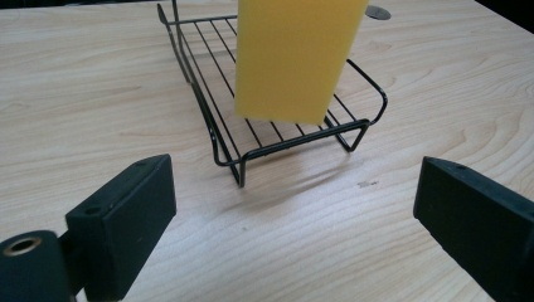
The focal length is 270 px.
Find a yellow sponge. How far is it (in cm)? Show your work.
Pixel: (297, 33)
Opposite edges: (237, 58), (344, 62)
Size in the image = sqrt((344 - 237)**2 + (62 - 58)**2) = 107 px
True size ~ 6.7 cm
Distance = focal length * true size / size in the image = 270 * 6.7 / 107 = 16.9 cm
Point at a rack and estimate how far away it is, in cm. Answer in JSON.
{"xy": [246, 139], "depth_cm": 24.5}
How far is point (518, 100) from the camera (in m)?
0.34
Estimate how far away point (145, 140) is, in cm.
23.1
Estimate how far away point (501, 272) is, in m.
0.07
